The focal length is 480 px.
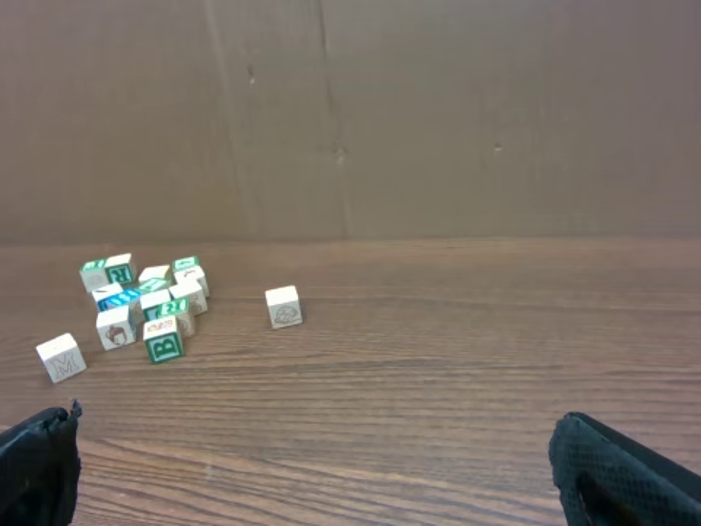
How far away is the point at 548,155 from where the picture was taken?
21.89 inches

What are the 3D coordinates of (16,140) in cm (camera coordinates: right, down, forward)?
(-53.4, -19.5, 72.4)

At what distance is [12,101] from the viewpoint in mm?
690

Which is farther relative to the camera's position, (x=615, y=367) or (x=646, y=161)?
(x=646, y=161)

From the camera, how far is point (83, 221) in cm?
76.3

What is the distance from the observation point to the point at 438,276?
53.1 centimetres

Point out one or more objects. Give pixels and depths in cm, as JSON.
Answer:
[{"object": "lone cube", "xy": [286, 306], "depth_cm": 46.1}, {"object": "cardboard wall", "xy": [449, 119], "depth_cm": 56.1}]

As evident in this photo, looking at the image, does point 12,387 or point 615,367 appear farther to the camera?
point 12,387

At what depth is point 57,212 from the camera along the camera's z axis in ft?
2.531

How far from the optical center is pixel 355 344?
1.427 ft

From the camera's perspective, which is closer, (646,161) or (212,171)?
(646,161)

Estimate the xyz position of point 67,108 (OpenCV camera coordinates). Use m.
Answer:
(-0.416, -0.227, 0.671)

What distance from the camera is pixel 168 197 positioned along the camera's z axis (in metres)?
0.696

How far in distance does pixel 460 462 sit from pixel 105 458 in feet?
0.827

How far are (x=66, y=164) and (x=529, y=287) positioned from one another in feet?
2.269

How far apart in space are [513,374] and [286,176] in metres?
0.393

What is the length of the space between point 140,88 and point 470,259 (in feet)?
1.605

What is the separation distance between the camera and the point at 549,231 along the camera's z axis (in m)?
0.595
